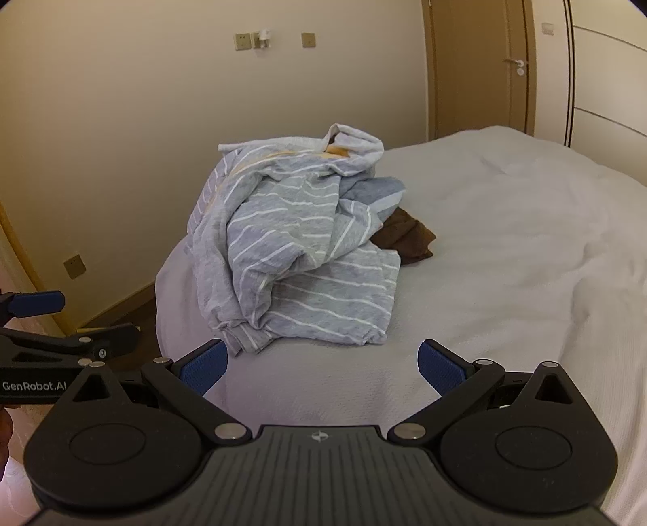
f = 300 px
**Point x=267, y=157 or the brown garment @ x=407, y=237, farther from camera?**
brown garment @ x=407, y=237

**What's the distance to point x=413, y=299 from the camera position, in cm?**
31.8

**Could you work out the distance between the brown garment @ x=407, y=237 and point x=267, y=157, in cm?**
18.9

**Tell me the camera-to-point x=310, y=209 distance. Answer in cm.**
29.3

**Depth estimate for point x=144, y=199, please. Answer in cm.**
118.1

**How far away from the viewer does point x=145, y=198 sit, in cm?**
118.2

